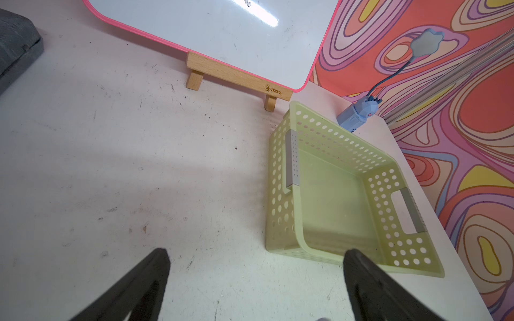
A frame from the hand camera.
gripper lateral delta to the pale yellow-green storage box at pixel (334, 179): right: 6.5 in
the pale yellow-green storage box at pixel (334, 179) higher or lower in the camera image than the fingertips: higher
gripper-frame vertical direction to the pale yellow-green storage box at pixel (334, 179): down
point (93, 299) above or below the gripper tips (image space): below
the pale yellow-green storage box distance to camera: 15.1 in
